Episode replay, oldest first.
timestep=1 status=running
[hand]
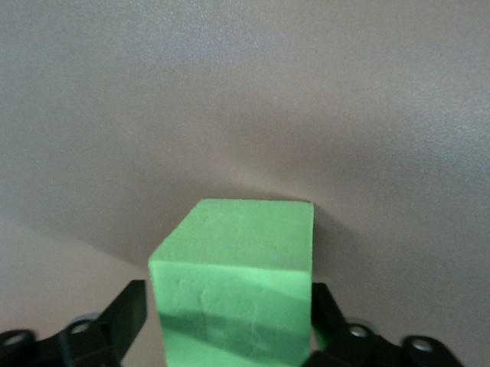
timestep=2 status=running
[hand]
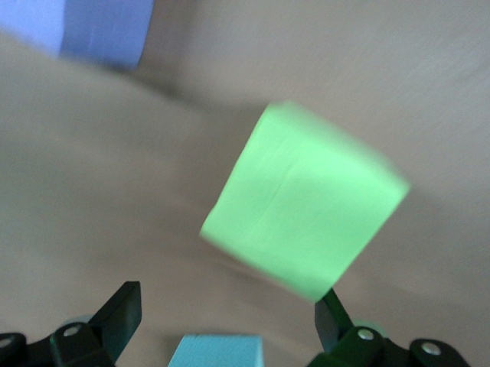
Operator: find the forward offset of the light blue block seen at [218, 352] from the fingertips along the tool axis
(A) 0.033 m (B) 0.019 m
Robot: A
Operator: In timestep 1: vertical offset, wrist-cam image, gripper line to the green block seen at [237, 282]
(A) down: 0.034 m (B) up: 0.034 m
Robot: B
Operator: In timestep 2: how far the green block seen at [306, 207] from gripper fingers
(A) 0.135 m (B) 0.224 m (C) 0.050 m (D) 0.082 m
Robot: D
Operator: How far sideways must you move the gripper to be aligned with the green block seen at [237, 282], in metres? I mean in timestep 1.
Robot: right: 0.007 m
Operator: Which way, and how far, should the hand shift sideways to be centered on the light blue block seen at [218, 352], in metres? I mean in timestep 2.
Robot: left: 0.009 m
